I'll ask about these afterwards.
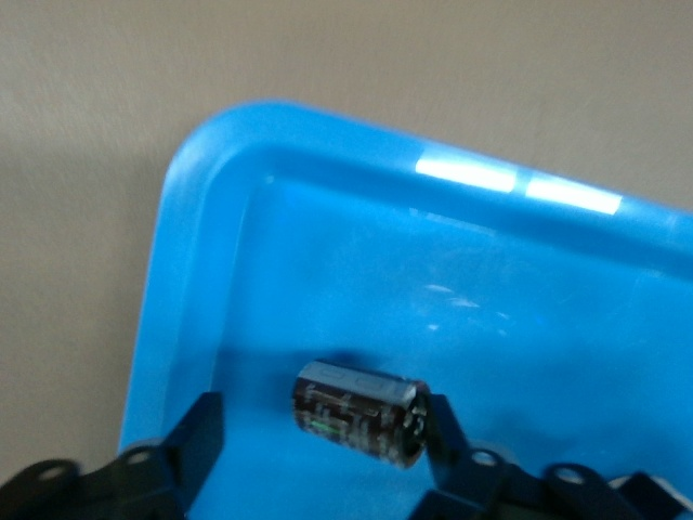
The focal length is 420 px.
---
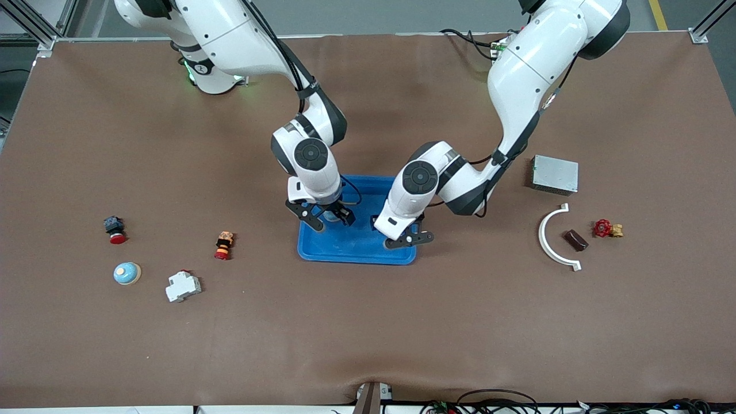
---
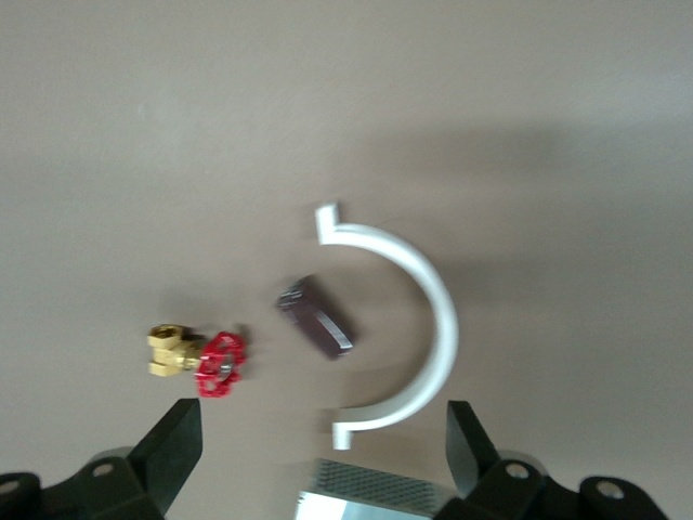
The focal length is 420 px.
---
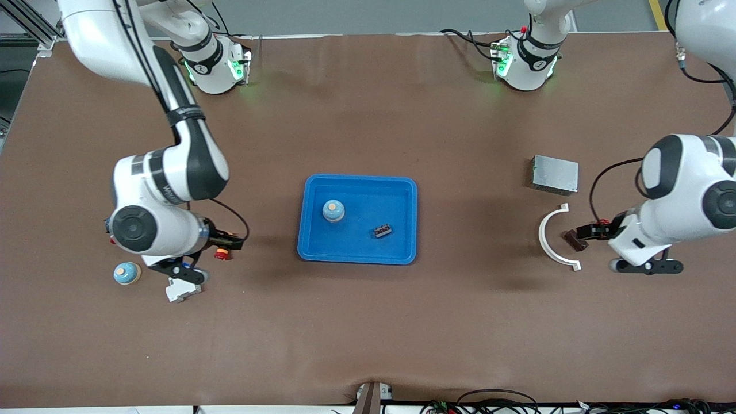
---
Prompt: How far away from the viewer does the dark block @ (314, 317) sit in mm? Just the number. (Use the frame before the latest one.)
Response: 306

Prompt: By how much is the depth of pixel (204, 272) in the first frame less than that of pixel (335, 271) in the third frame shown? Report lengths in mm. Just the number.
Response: 176

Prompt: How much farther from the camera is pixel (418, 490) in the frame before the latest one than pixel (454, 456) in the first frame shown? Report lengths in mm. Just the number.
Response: 246

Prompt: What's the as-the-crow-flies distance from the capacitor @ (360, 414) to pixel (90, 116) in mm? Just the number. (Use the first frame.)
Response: 145

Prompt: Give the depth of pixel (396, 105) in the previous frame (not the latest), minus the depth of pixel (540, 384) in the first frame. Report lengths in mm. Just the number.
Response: 97

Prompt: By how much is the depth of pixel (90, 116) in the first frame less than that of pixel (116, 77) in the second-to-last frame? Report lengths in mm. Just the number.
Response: 138

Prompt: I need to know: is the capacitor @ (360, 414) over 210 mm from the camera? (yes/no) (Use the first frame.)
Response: No

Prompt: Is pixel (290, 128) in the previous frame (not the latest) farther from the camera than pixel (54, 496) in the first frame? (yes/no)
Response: Yes

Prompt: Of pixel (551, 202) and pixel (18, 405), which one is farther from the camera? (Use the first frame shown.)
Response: pixel (18, 405)

